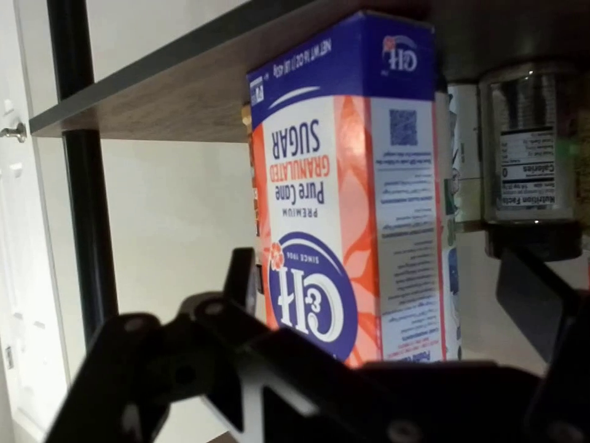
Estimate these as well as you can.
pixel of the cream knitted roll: no cream knitted roll in this image
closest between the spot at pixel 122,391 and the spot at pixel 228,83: the spot at pixel 122,391
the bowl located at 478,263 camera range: bowl not found
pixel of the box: 345,203
